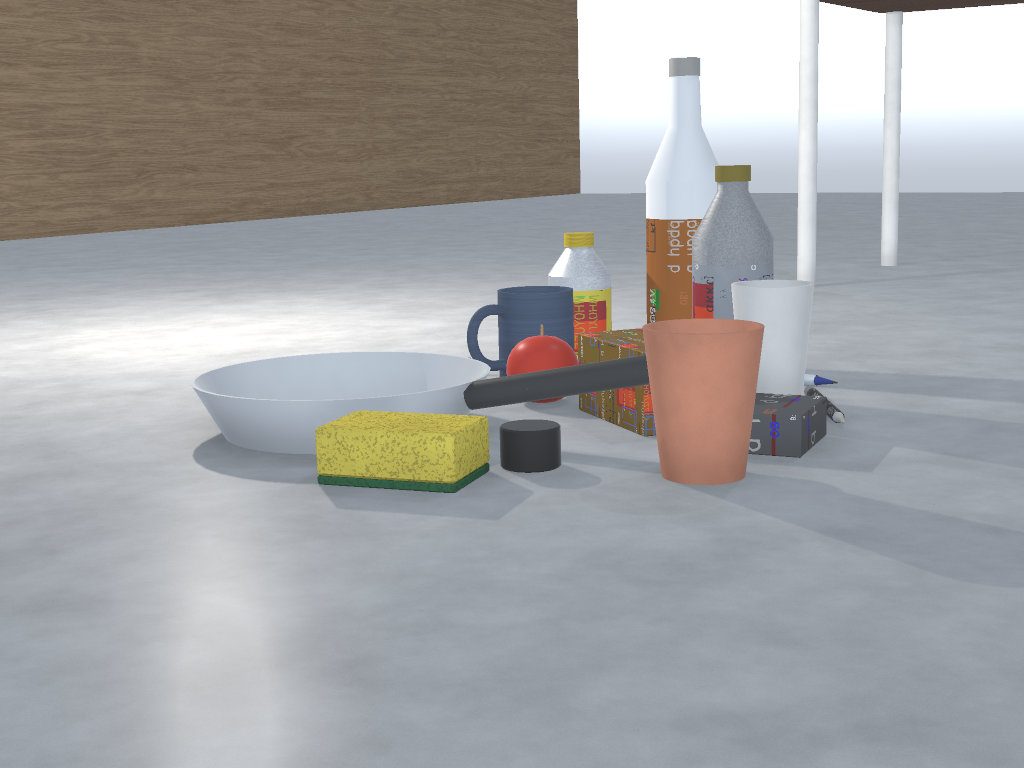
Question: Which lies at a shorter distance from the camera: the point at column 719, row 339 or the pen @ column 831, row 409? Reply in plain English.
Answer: The point at column 719, row 339 is nearer the lens.

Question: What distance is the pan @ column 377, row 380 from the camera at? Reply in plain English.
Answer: About 47.7 in.

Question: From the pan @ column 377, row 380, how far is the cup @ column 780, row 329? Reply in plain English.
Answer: The distance is about 14.2 in.

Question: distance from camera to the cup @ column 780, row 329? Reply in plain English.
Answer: Its depth is about 42.0 in.

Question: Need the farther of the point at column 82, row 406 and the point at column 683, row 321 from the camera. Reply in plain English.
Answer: That would be the point at column 82, row 406.

